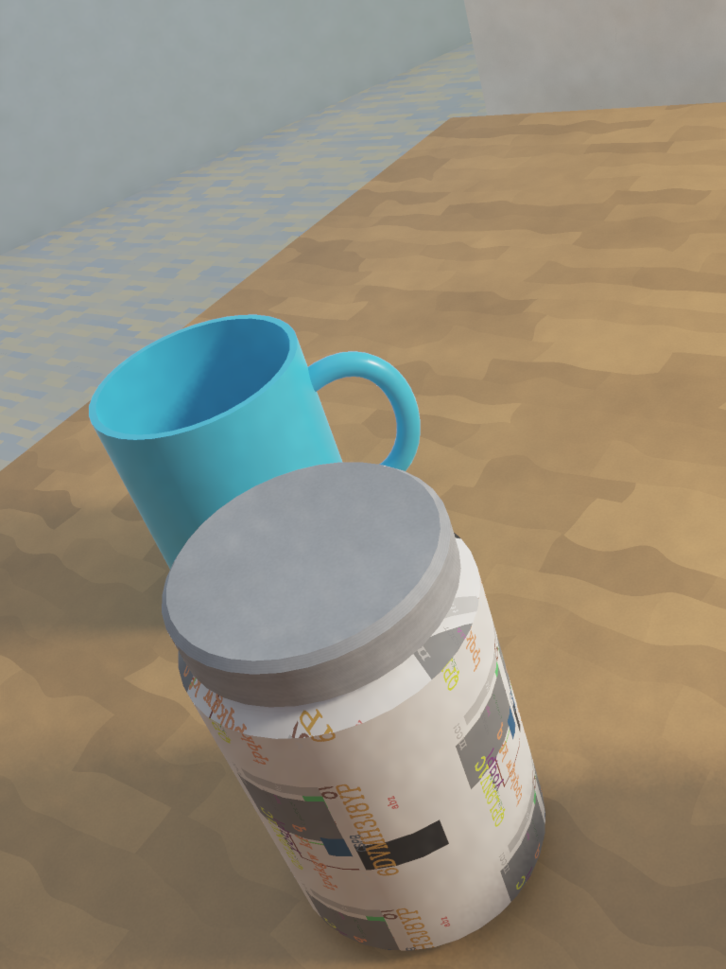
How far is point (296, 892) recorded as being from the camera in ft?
0.988

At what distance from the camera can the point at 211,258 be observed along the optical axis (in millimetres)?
2859

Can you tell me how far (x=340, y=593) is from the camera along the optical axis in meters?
0.219

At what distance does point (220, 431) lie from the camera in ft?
1.139

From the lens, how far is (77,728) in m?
0.384

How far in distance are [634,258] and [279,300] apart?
227mm

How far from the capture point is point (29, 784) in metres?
0.368

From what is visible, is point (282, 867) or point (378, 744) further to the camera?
point (282, 867)

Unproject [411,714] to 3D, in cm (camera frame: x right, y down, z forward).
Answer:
(1.1, 5.1, 21.9)

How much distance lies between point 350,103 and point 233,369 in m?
3.571

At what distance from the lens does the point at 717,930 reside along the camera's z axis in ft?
0.846

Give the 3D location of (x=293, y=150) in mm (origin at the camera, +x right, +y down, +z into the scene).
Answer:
(-244, -1168, 3449)

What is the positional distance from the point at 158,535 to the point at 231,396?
76 millimetres

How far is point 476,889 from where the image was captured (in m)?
0.261

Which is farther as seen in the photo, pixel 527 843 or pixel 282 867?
pixel 282 867

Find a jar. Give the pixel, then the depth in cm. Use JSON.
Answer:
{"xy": [361, 699], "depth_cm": 21.6}

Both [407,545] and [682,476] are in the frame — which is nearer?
[407,545]

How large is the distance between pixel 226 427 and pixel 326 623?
149 mm
